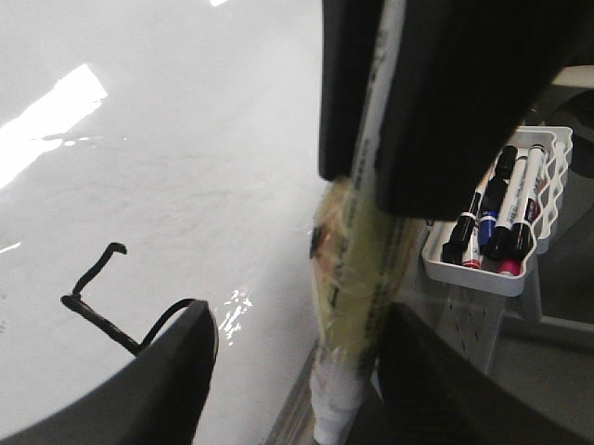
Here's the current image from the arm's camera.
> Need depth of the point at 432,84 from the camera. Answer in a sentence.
The range from the camera to the point at 432,84 is 80 millimeters.
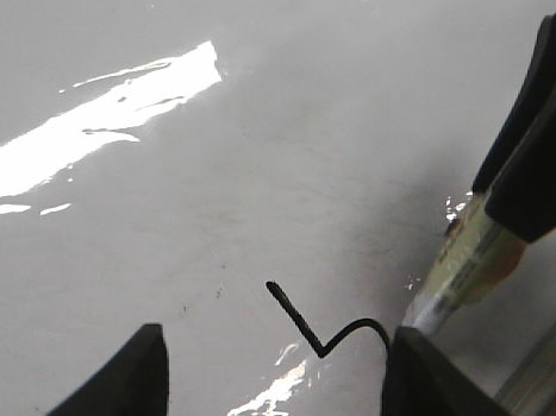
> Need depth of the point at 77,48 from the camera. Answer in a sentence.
The range from the camera to the point at 77,48 is 261 millimeters.
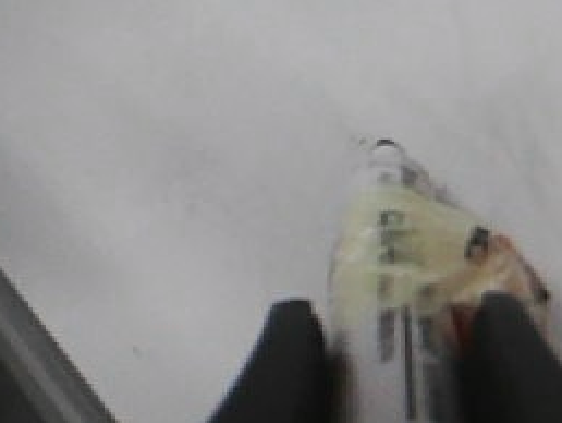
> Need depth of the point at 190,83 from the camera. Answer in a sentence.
The range from the camera to the point at 190,83 is 283 millimeters.
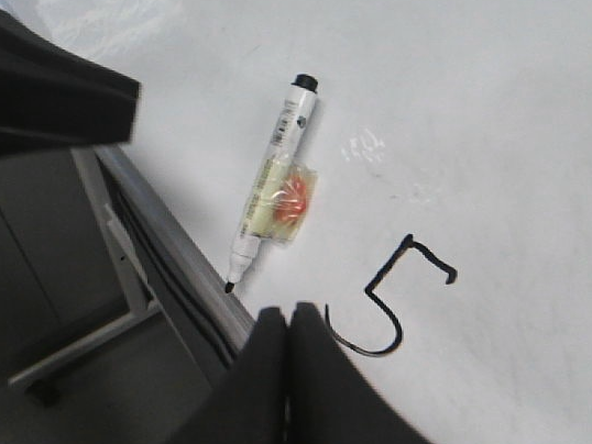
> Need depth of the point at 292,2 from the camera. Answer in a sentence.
The range from the camera to the point at 292,2 is 343 millimeters.
